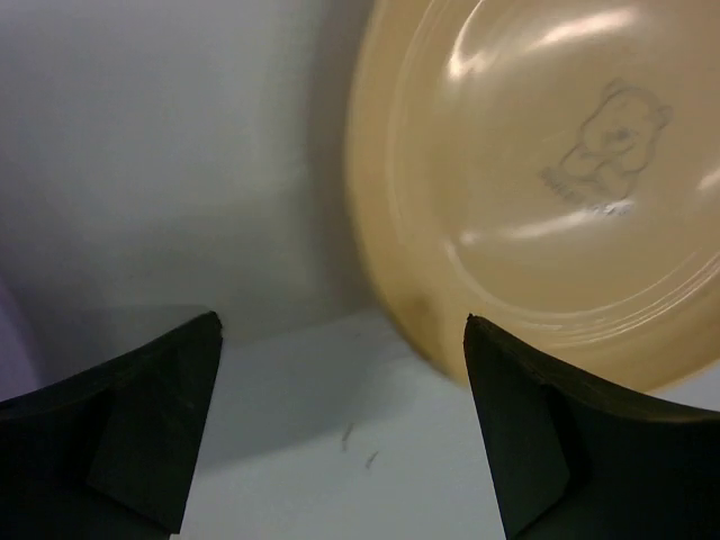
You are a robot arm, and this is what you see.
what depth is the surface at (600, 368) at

7.0 inches

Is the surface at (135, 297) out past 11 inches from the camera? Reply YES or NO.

NO

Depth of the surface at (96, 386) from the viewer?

3.3 inches

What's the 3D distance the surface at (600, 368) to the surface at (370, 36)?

5.9 inches

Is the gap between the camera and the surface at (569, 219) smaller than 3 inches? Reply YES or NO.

NO

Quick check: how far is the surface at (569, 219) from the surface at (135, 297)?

6.1 inches

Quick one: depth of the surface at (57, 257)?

5.0 inches

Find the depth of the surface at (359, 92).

5.1 inches

